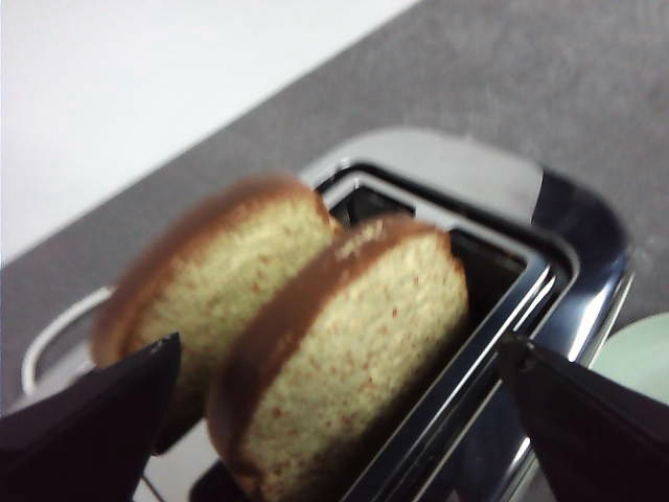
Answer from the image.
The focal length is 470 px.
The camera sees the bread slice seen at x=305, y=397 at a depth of 14.4 centimetres.
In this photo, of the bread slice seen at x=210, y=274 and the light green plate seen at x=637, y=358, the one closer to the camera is the bread slice.
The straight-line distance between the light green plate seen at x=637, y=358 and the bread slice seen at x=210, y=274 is 31.1 centimetres.
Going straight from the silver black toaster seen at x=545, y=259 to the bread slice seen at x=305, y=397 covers 11.2 centimetres.
